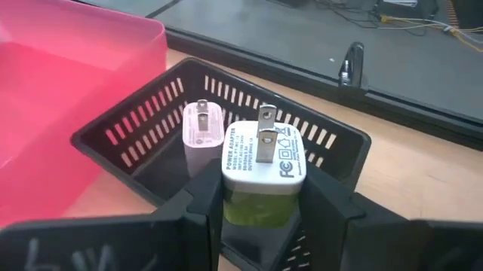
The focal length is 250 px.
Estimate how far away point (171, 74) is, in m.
0.193
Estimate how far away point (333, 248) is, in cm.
6.9
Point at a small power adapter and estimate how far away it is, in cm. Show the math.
Location: (264, 169)
Edge pixels: (222, 166), (306, 166)
Size in pixels = 306 − 222 = 84 px
True size ≈ 3.1 cm
Distance = focal length × true size / size in pixels = 250 × 3.1 / 84 = 9.2 cm
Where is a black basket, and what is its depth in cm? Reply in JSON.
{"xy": [130, 139], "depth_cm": 17.6}
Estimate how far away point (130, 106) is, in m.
0.170
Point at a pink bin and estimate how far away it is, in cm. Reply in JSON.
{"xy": [83, 52], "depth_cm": 27.7}
